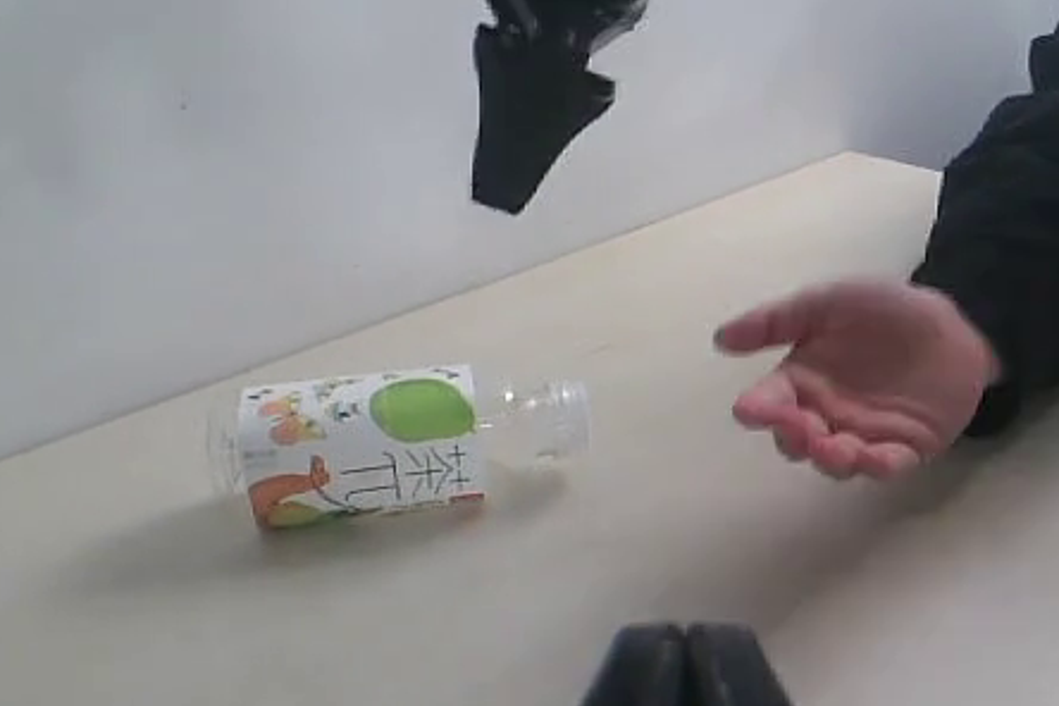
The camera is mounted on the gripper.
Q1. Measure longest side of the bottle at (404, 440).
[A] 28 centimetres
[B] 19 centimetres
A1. B

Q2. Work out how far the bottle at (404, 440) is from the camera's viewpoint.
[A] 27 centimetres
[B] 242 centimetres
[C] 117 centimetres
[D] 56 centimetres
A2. D

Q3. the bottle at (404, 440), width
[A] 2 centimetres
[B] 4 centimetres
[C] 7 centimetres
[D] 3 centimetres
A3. C

